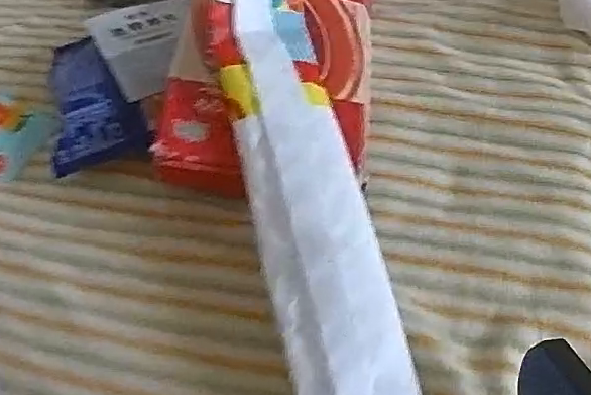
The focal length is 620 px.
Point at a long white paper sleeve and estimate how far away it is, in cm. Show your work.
Location: (338, 302)
Endpoints: (259, 250), (372, 223)
Apparent size = √((372 − 259)² + (250 − 223)²) = 116 px
Physical size ≈ 3.7 cm
Distance = focal length × physical size / apparent size = 620 × 3.7 / 116 = 19.8 cm
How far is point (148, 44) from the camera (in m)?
0.26
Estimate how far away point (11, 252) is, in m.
0.23
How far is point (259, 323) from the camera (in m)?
0.20
